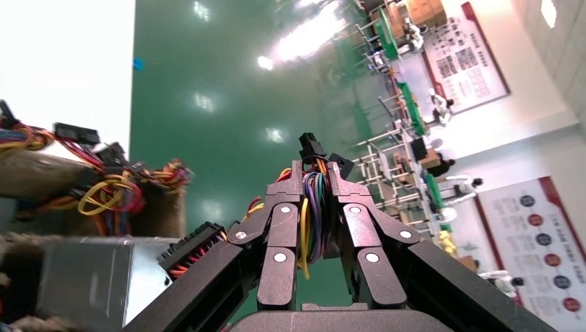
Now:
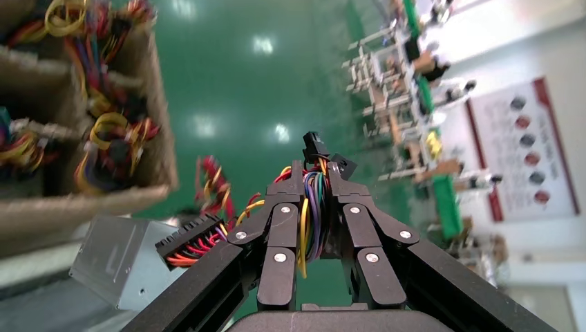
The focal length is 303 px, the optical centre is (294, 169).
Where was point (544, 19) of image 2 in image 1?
[542, 123]
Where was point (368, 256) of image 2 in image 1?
on the gripper
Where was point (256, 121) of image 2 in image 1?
hidden
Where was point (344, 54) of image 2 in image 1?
[353, 150]
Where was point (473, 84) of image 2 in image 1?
[479, 181]
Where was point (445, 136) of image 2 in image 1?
[457, 233]
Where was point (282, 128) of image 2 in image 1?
hidden
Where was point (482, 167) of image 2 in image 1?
[500, 267]
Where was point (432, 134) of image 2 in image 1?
[445, 232]
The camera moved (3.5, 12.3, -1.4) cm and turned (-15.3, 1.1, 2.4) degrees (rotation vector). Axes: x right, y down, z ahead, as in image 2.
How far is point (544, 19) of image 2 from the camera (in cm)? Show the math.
In image 1: (542, 123)
Lens distortion: small
Without the rotation = (542, 123) rotated by (15.3, -1.1, -2.4) degrees = (549, 25)
Parallax in y = 25 - 19 = 6 px, too small to triangulate
Depth ≈ 459.1 cm
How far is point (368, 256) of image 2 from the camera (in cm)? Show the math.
In image 1: it moves with the camera, so can't triangulate
Depth ≈ 8.8 cm
